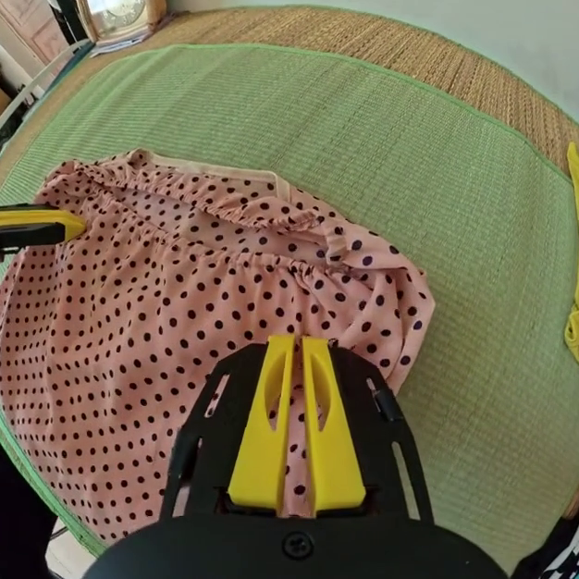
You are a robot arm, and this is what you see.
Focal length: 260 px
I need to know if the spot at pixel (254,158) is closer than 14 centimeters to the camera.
no

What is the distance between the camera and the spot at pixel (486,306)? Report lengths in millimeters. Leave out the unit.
190

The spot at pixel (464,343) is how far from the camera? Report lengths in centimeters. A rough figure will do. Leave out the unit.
18

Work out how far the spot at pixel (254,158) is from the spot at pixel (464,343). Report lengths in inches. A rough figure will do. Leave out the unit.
11

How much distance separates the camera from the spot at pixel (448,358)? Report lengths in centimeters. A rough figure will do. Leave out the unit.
18

